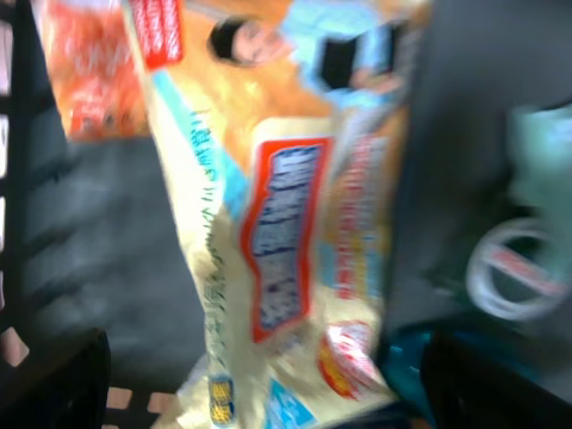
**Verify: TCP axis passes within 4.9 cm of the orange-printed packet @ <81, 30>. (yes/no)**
no

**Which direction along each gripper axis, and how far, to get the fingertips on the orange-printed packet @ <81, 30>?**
left: 7.1 cm, up: 7.1 cm, forward: 9.4 cm

